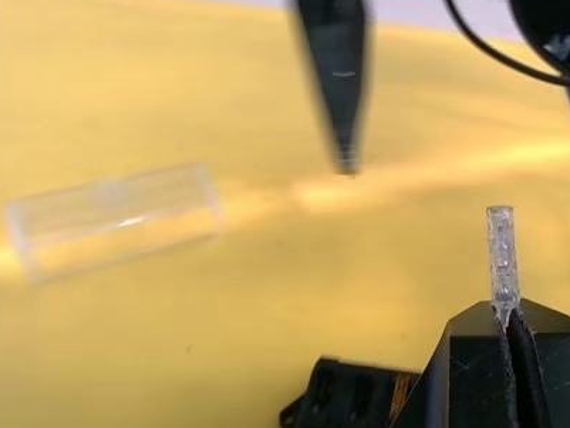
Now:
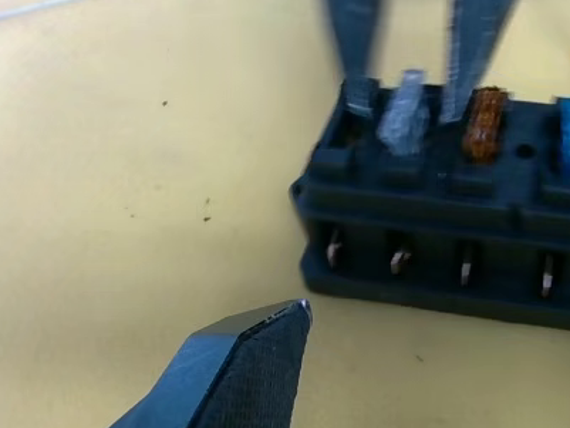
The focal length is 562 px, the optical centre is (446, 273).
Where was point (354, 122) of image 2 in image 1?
[323, 394]
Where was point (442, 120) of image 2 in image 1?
[374, 394]
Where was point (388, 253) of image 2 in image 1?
out of view
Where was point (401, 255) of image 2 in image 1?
out of view
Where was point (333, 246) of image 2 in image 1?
out of view
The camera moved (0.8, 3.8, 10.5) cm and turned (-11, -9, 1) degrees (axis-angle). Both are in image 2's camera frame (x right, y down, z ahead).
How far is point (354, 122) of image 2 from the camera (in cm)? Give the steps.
In image 1: (323, 394)
Lens distortion: small
Without the rotation = (323, 394) rotated by (11, 9, -1) degrees = (416, 284)
Parallax in y = 284 - 122 = 162 px
Pixels from centre = 284 - 273 = 11 px
Depth = (focal length * move down - pixels from centre * move ahead) / parallax = (562 * 3.8 - 11 * 10.5) / 162 = (2135.6 - 115.5) / 162 = 2020.1 / 162 = 12.5 cm
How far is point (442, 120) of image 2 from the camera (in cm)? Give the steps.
In image 1: (374, 394)
Lens distortion: small
Without the rotation = (374, 394) rotated by (11, 9, -1) degrees = (465, 284)
Parallax in y = 284 - 120 = 164 px
Pixels from centre = 284 - 273 = 11 px
Depth = (focal length * move down - pixels from centre * move ahead) / parallax = (562 * 3.8 - 11 * 10.5) / 164 = (2135.6 - 115.5) / 164 = 2020.1 / 164 = 12.3 cm
